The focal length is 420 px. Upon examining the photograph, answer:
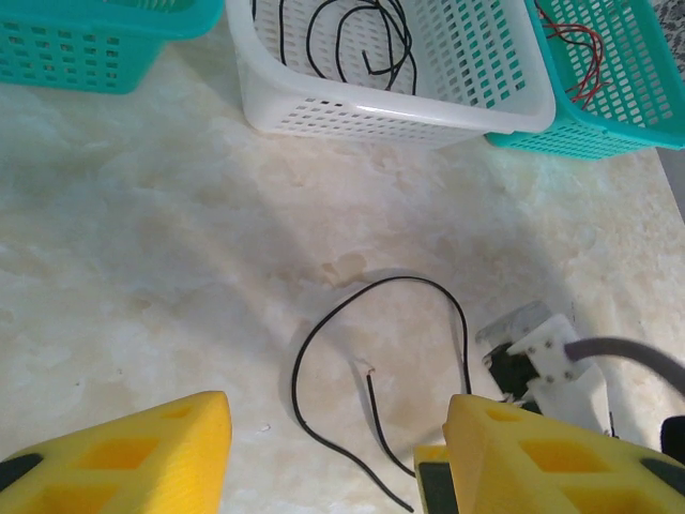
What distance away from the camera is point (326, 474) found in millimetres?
276

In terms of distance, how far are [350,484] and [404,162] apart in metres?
0.270

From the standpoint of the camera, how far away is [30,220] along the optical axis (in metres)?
0.240

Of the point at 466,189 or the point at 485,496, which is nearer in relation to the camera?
the point at 485,496

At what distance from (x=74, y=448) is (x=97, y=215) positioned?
22.5 cm

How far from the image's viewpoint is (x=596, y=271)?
1.578ft

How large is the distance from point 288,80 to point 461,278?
0.239 m

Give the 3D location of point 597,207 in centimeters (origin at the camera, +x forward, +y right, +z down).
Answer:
(52.0, 32.7, -6.6)

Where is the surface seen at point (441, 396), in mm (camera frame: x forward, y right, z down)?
(334, 84, 108)

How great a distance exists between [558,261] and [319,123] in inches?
12.16

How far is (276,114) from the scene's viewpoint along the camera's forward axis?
28.2cm

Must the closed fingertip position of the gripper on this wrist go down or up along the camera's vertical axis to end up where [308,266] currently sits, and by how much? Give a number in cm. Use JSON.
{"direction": "up", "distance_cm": 3.0}

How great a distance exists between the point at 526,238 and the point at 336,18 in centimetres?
28.8

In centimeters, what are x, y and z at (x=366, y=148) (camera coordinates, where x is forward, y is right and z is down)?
(37.3, 2.8, -9.9)

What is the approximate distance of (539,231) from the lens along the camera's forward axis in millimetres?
453

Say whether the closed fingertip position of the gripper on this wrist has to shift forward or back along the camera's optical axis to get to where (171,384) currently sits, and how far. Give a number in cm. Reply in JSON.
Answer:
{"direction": "forward", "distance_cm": 15.5}

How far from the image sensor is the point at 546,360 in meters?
0.198

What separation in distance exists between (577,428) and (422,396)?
26.5 centimetres

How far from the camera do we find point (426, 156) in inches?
15.97

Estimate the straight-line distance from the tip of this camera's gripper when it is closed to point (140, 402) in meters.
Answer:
0.190

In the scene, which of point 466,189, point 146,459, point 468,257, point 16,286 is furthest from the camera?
point 466,189

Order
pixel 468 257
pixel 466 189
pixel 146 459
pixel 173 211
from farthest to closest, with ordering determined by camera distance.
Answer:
pixel 466 189 → pixel 468 257 → pixel 173 211 → pixel 146 459

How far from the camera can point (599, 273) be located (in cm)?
48.2

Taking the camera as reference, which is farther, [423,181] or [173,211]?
[423,181]

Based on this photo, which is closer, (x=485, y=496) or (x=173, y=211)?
(x=485, y=496)

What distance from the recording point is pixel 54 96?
266 mm

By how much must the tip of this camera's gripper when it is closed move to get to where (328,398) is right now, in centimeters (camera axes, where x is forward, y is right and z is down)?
(19.7, -0.6, 6.1)
